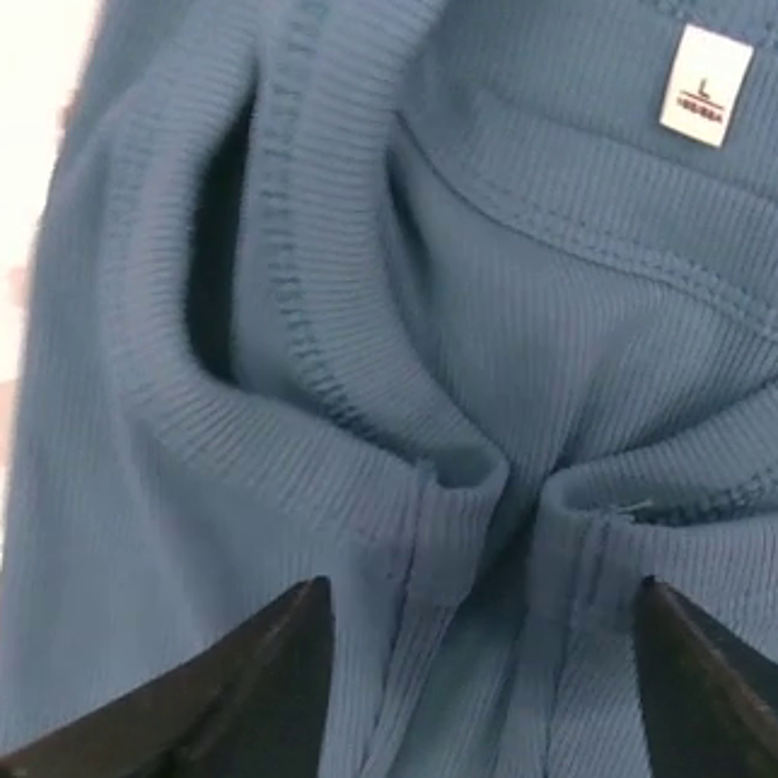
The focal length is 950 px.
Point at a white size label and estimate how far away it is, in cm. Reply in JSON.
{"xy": [706, 85], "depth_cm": 15.2}
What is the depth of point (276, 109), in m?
0.136
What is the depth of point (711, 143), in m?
0.155
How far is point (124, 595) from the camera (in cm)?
17.0
